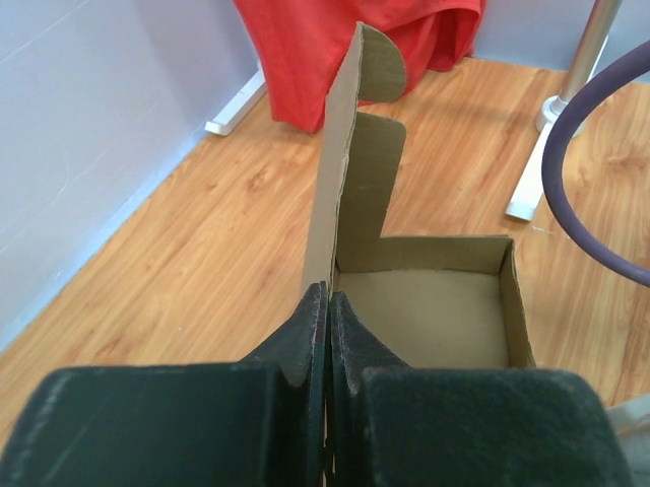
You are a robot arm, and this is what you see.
Q1. Quick check: how far is the spot at pixel <434, 252> from the spot at pixel <296, 138>? Report lengths in cm. Reply in plain English.
A1. Best guess: 31.4 centimeters.

Q2. How much further away from here is the spot at pixel <197, 140> than the spot at pixel <450, 268>? Report lengths in cm. Reply in plain English.
A2. 23.0 centimeters behind.

Q3. What's the z-distance of the spot at pixel <251, 177> from the camera? Report lengths in cm. Reply in plain English.
A3. Looks like 59.1 centimeters.

Q4. How much distance separates the camera from the spot at pixel <296, 138>? Report lengths in cm. Reply in plain English.
A4. Estimated at 61.9 centimeters.

Q5. how far is the spot at pixel <306, 145> from the spot at pixel <450, 268> in real life
Report lengths in cm. Reply in plain English.
A5. Roughly 30.1 centimeters in a straight line.

